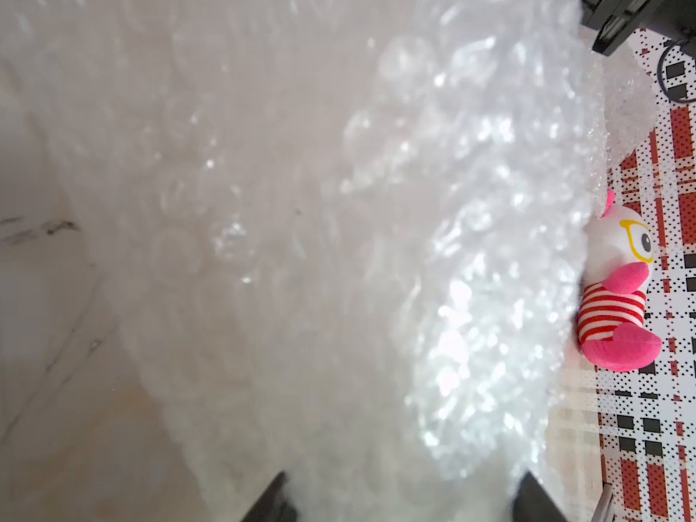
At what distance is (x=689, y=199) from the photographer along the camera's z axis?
490mm

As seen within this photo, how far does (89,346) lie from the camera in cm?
9.5

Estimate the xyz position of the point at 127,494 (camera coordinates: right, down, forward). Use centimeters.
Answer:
(-5.0, 5.1, 9.7)

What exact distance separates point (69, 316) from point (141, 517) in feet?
0.155

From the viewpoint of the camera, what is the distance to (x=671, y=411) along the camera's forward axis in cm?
49.0

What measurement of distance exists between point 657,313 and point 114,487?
645mm

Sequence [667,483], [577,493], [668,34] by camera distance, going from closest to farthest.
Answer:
[668,34] < [577,493] < [667,483]

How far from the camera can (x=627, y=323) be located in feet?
1.267

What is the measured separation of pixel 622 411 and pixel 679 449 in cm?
7.8

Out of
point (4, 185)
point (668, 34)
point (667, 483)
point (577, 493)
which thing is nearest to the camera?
point (4, 185)

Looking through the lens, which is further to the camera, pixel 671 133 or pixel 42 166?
pixel 671 133

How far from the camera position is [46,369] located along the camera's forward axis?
8.9 centimetres

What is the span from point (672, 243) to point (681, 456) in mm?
277

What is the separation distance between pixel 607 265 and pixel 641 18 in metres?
0.278

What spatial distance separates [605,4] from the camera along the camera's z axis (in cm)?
20.3

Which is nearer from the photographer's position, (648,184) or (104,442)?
(104,442)

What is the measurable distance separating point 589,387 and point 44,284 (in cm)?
60.7

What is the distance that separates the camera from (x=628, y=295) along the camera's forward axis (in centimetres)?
39.5

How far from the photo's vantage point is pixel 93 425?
0.094 m

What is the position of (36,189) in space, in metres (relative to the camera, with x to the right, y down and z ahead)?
(-0.064, -0.014, 0.091)

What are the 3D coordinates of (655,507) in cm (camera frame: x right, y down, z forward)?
(43.4, 32.5, 49.6)

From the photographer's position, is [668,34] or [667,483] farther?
[667,483]

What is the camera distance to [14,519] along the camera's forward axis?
0.084 metres
